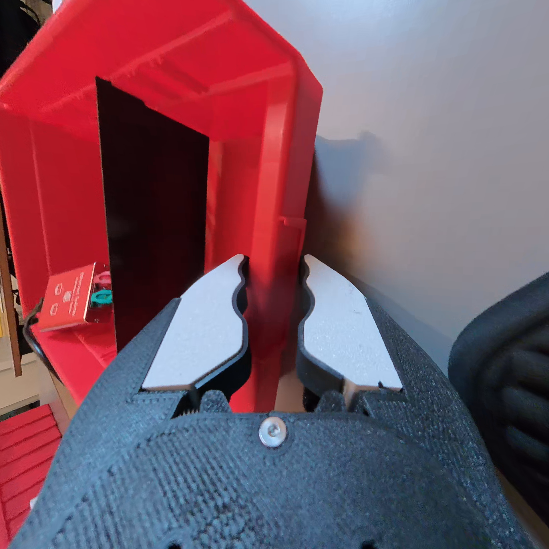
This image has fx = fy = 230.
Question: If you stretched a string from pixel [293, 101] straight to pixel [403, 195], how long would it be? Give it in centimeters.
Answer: 7.2

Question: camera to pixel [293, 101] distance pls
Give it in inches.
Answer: 3.7

